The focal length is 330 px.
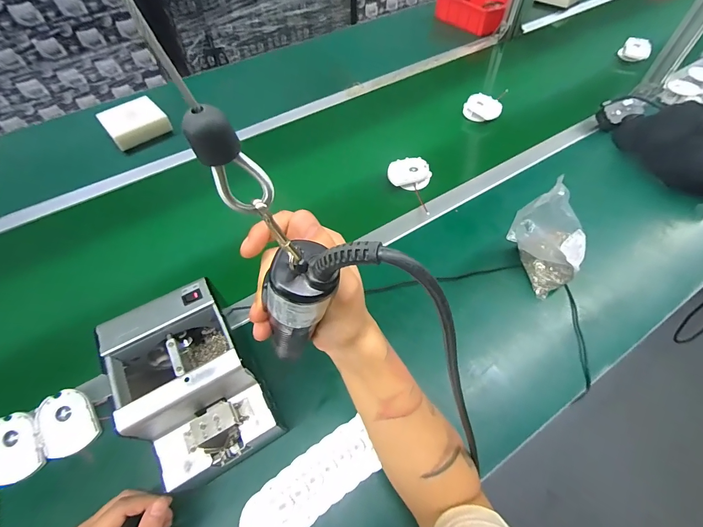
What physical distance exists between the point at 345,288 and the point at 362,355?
0.245ft

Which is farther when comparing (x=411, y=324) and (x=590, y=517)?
(x=590, y=517)

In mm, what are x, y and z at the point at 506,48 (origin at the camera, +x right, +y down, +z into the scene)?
(522, -724, 1122)

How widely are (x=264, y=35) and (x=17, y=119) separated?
139.0cm

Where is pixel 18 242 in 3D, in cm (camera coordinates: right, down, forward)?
(-62.0, -4.0, 62.1)

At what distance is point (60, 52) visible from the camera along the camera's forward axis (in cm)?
155.6

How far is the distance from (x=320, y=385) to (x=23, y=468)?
366mm

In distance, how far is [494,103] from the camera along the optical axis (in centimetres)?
81.6

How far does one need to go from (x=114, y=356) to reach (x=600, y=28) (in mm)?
1650

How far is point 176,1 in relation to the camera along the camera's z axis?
1.73m

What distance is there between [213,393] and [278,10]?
2.40 m

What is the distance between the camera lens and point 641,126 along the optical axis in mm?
728

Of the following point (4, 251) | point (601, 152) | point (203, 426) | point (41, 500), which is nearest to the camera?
point (203, 426)

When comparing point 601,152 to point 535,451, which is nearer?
point 601,152

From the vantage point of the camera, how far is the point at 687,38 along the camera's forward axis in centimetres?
74.5

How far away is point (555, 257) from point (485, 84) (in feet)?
3.14

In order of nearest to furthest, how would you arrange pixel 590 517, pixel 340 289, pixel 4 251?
pixel 340 289 → pixel 4 251 → pixel 590 517

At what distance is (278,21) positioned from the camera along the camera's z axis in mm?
2080

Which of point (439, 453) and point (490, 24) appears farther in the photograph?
point (490, 24)

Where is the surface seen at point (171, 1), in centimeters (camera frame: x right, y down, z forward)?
(-92.7, -135.4, 172.3)

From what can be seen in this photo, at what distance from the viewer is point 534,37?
1.12m

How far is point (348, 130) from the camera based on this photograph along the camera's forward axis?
2.762 feet

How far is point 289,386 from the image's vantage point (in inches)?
18.14
